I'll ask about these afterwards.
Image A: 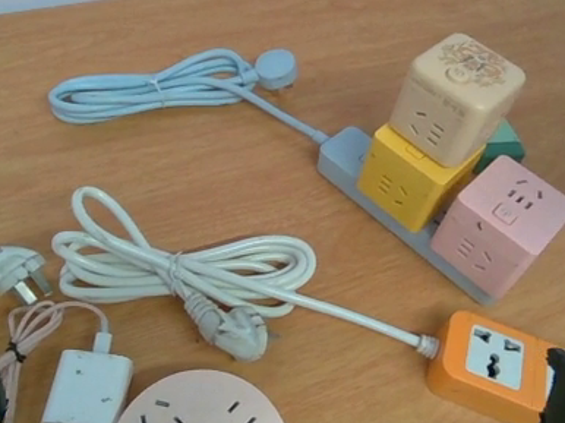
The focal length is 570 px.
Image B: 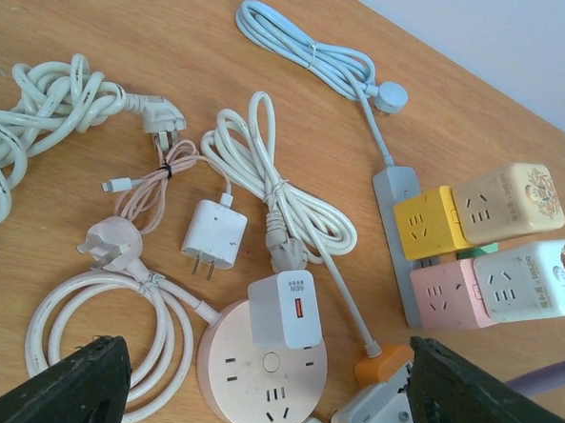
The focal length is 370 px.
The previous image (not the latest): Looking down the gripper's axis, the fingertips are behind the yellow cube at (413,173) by 274 mm.
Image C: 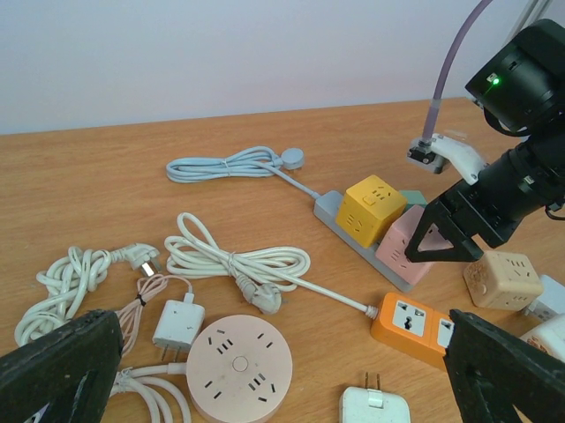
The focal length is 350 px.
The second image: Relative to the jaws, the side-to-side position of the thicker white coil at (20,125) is 162 mm to the left.
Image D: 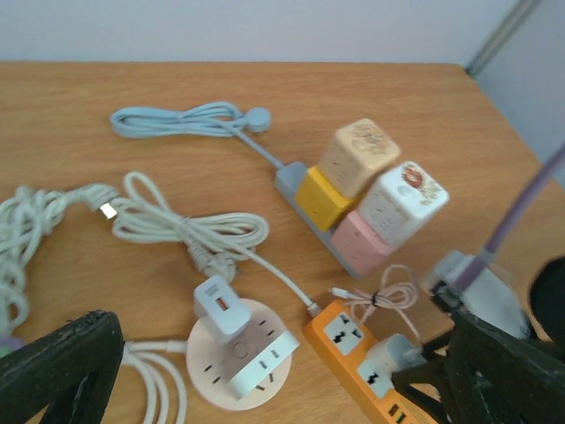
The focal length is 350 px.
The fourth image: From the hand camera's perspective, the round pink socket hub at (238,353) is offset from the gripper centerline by 193 mm down.
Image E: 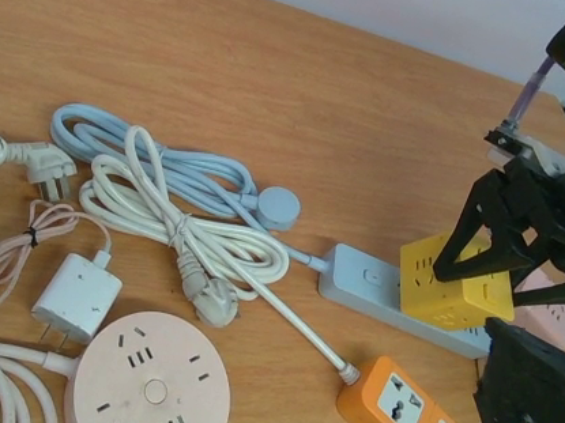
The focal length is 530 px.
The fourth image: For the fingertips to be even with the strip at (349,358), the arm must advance 174 mm.
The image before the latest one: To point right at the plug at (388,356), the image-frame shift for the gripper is down.
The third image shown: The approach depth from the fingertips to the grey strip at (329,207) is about 369 mm.
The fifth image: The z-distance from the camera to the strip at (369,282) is 448 mm.
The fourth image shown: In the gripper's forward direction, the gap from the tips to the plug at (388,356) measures 159 mm.
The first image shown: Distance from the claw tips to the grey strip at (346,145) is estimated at 375 mm.
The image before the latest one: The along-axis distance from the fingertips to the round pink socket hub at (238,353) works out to 161 mm.
